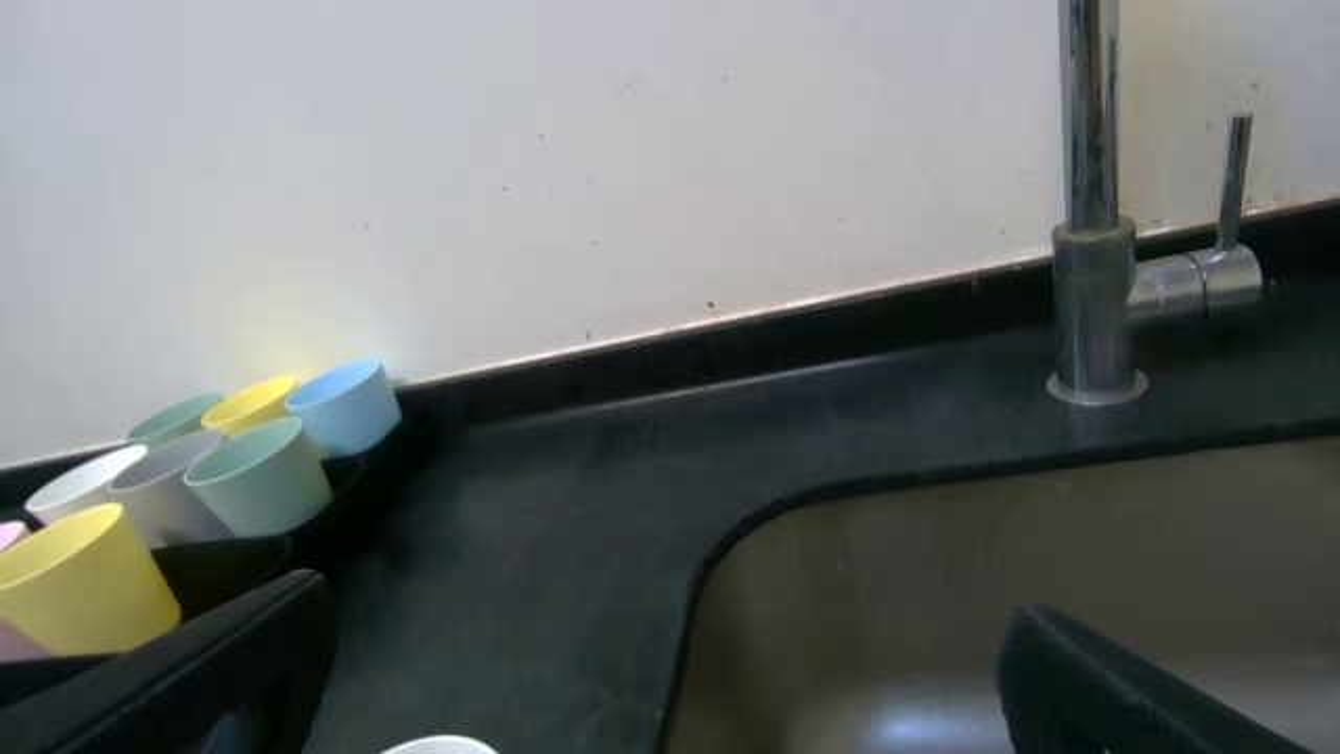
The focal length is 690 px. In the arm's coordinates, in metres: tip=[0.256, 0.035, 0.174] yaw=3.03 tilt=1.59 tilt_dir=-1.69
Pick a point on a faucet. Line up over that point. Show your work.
Faucet: at (1119, 294)
Going straight down, the gripper lands: below the image
Gap right in the image ≈ 0.205 m
Gap up in the image ≈ 0.272 m
Image right, in the arm's axes = (cos(yaw), sin(yaw)) = (cos(3.03), sin(3.03)) = (-0.994, 0.111)
Image up, in the arm's axes = (-sin(yaw), cos(yaw)) = (-0.111, -0.994)
Move = gap right × image right + gap up × image up = 0.205 × (-0.994, 0.111) + 0.272 × (-0.111, -0.994) = (-0.234, -0.248) m
New position = tip + move = (0.256, 0.035) + (-0.234, -0.248) = (0.022, -0.213) m
Distance to move = √((-0.234)² + (-0.248)²) = 0.341 m
Lined up already (within 0.02 m)? 0.341 ≥ 0.02, so no
